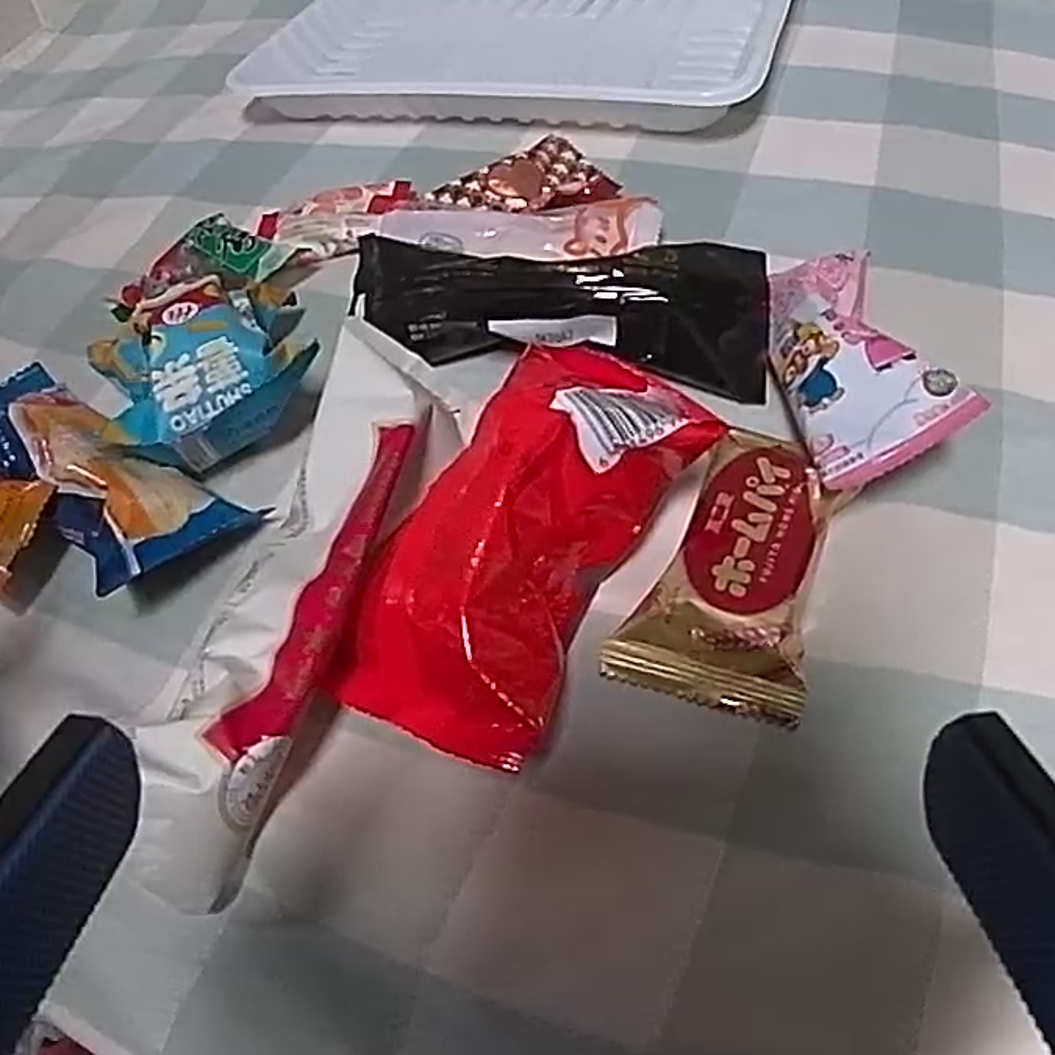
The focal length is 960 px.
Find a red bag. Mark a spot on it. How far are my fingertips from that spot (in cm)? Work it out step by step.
Where the fingertips would meet: at (536, 701), depth ≈ 12.9 cm
Red bag: at (477, 594), depth ≈ 22.1 cm
Ahead = object depth - fingertip depth = 22.1 - 12.9 = 9.2 cm
Right of the fingertips ≈ -1.3 cm
Down from the fingertips ≈ 0.0 cm
Total distance = √(ahead² + right² + down²) = √(9.2² + (-1.3)² + 0.0²) = 9.3 cm
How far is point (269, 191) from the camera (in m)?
0.44
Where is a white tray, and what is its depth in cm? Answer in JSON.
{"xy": [660, 38], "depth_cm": 48.2}
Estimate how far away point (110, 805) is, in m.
0.09
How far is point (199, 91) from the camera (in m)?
0.54
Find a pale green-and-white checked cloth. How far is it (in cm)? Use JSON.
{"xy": [660, 1018], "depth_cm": 18.2}
